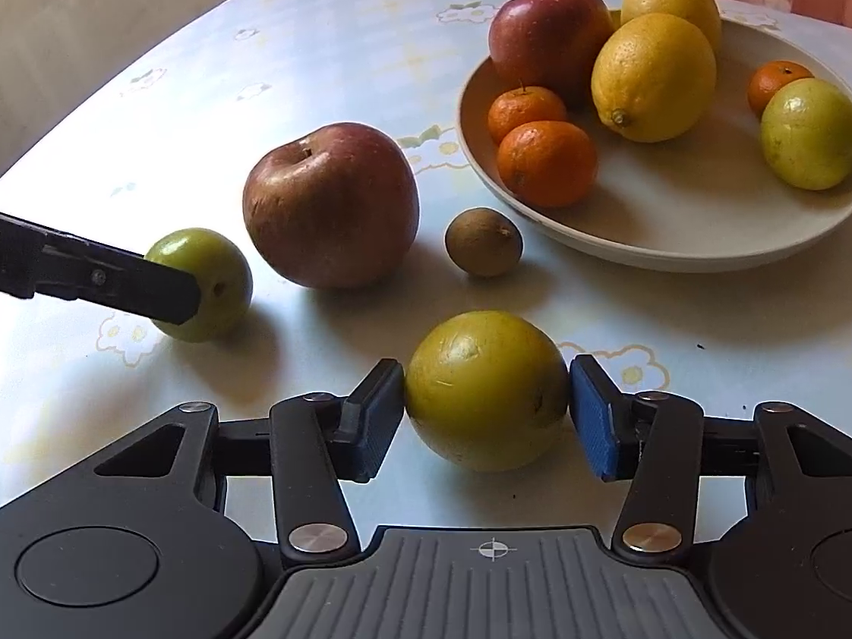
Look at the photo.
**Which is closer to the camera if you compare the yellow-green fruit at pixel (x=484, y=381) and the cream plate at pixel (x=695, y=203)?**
the yellow-green fruit

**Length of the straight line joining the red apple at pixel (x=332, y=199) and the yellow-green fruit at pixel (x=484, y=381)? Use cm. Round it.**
9 cm

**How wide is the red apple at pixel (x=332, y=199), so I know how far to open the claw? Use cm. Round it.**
6 cm

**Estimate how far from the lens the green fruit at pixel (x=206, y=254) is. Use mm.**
191 mm

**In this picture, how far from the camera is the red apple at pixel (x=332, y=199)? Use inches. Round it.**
7 in

